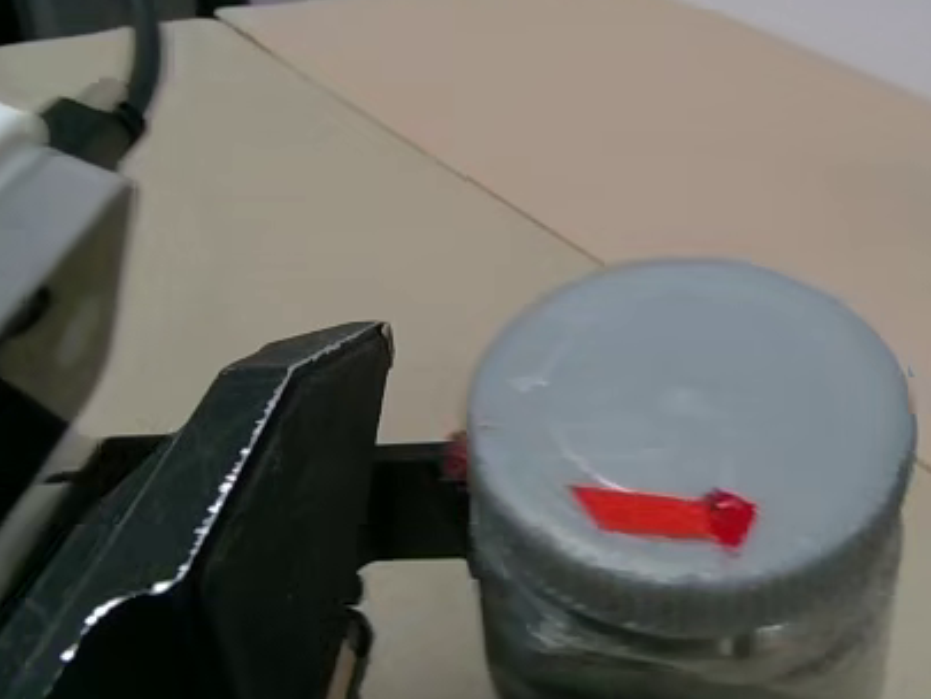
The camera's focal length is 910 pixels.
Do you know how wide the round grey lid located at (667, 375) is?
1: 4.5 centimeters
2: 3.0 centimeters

1

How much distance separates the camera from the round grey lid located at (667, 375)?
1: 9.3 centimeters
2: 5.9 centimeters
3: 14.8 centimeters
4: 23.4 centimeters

1

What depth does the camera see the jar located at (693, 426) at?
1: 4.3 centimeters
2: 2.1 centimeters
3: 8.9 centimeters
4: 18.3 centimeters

3

